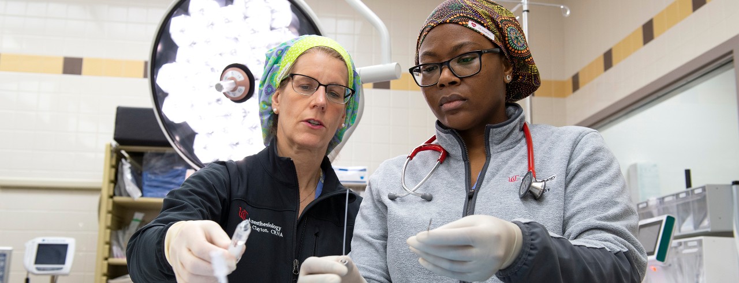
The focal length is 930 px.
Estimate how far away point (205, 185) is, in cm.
157.8
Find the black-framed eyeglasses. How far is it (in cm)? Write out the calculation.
Pixel: (454, 65)
Edges: (413, 78), (499, 52)
Size in pixels = √((499 − 413)² + (78 − 52)²) = 90 px
Physical size ≈ 14.6 cm
Distance = focal length × physical size ÷ size in pixels = 930 × 14.6 ÷ 90 = 150.9 cm
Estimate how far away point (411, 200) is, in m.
1.497
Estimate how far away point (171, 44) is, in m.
1.734
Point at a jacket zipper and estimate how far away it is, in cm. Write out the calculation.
Pixel: (295, 227)
Edges: (295, 280), (296, 169)
Size in pixels = √((296 − 295)² + (280 − 169)²) = 111 px
Physical size ≈ 19.1 cm
Distance = focal length × physical size ÷ size in pixels = 930 × 19.1 ÷ 111 = 160.0 cm
